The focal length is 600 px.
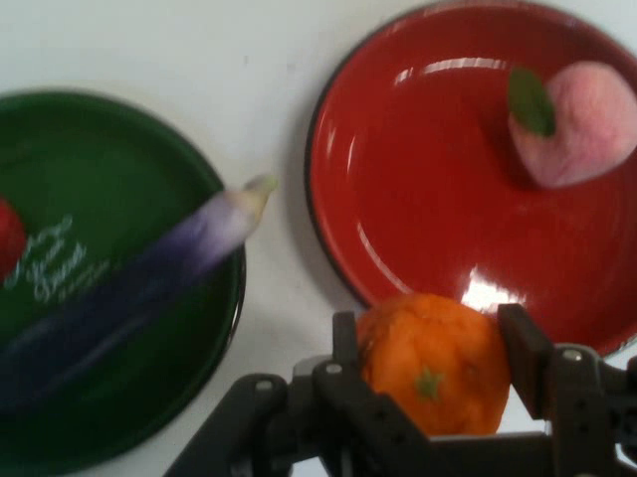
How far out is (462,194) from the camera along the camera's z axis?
15.33 inches

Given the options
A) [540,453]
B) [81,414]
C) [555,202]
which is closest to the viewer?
[540,453]

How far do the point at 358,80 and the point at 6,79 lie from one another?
0.23 m

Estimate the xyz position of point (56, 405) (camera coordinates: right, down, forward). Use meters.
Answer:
(-0.147, 0.094, 0.340)

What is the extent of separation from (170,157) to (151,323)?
102 mm

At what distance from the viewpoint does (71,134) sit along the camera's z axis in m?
0.37

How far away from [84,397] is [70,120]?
0.16m

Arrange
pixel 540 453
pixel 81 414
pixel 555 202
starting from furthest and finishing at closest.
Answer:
pixel 555 202, pixel 81 414, pixel 540 453

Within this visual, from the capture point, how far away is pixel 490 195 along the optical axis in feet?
1.28

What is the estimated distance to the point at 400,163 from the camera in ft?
1.28

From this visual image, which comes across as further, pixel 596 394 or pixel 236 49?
pixel 236 49

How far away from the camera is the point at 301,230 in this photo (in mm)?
379

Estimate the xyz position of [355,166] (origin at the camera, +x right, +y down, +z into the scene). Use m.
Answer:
(0.023, -0.046, 0.386)

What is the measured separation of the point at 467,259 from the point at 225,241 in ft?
0.51

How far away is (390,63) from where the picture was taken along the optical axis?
15.25 inches

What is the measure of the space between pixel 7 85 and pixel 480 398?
0.36 m

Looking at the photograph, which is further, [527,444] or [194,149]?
[194,149]

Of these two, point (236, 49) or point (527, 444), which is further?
point (236, 49)

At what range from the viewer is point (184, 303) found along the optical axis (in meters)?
0.36

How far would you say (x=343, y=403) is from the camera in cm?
11.6

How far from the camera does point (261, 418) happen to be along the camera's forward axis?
122 mm

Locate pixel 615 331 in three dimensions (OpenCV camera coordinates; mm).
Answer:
(178, 56, 365)

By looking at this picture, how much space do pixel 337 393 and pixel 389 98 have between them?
0.989ft
